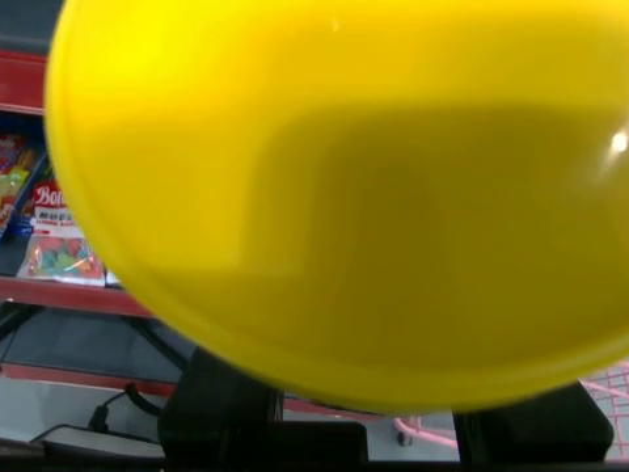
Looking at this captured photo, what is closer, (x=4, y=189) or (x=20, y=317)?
(x=4, y=189)

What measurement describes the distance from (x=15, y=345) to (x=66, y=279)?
495mm

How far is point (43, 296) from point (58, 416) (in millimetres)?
501

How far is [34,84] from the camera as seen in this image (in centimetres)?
29.5

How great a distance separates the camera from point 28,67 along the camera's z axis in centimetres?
29.0

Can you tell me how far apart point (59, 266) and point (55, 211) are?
8.7 centimetres

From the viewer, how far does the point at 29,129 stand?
0.745 m

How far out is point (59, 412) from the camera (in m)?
1.005

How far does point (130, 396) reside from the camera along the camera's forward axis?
97.2 cm

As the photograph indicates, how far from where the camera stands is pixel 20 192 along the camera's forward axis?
68.9 cm

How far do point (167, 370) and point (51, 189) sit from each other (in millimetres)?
492

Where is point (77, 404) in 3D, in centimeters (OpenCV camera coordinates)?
(-55.8, 39.7, 101.4)

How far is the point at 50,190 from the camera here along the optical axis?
26.84 inches

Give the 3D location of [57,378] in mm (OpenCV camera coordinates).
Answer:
(-599, 331, 1002)

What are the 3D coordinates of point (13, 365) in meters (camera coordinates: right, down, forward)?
(-0.679, 0.292, 0.974)

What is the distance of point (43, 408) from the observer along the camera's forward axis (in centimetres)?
100.8

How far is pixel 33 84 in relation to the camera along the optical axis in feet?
0.969

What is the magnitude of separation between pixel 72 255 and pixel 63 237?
30 mm
